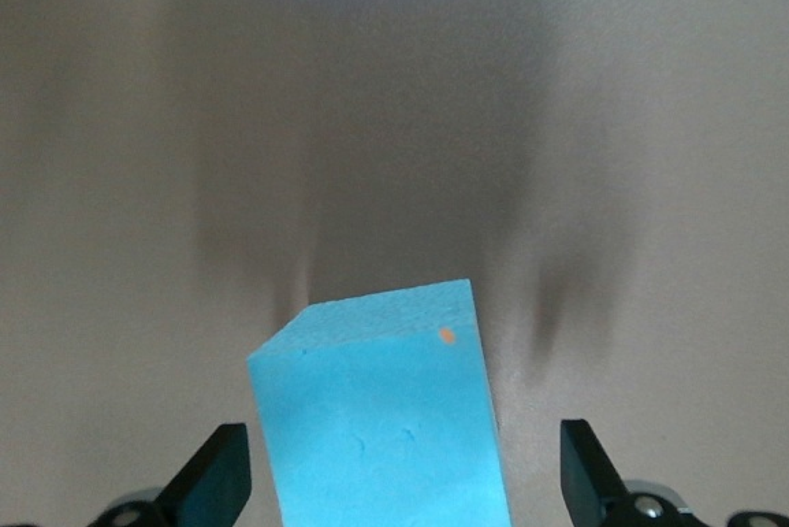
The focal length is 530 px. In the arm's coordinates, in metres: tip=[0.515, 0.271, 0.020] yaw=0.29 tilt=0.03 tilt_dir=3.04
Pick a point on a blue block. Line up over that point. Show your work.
Blue block: pixel (375, 403)
Going straight down, the gripper lands at: (405, 427)
Offset right in the image ≈ -0.005 m
Offset up in the image ≈ 0.022 m
Image right, in the arm's axes = (cos(yaw), sin(yaw)) = (cos(0.29), sin(0.29)) = (0.958, 0.286)
Image up, in the arm's axes = (-sin(yaw), cos(yaw)) = (-0.286, 0.958)
Move = offset right × image right + offset up × image up = -0.005 × (0.958, 0.286) + 0.022 × (-0.286, 0.958) = (-0.011, 0.020) m
Target = tip + move = (0.515, 0.271) + (-0.011, 0.020) = (0.504, 0.291) m
Length of the move = √((-0.011)² + 0.020²) = 0.023 m
Lined up to begin with (within 0.02 m)? 0.023 ≥ 0.02, so no
